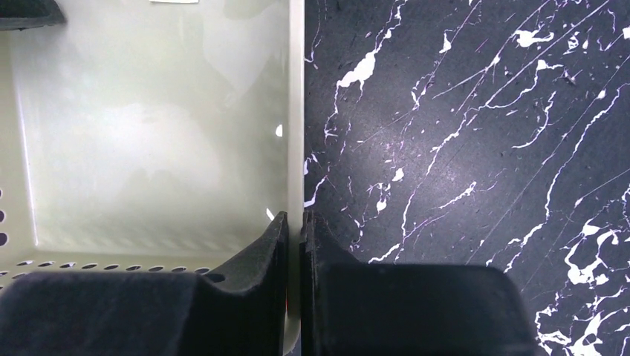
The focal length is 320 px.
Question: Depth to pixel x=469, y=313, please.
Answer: Roughly 32 mm

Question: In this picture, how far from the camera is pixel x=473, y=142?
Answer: Roughly 198 mm

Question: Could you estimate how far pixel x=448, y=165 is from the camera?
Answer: Roughly 201 mm

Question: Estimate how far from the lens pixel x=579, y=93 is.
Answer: Roughly 191 mm

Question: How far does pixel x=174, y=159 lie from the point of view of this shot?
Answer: Roughly 203 mm

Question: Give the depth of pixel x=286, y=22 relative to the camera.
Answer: Roughly 190 mm

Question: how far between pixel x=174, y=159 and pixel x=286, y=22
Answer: Roughly 108 mm

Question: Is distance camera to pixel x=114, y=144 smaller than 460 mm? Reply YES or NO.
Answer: YES

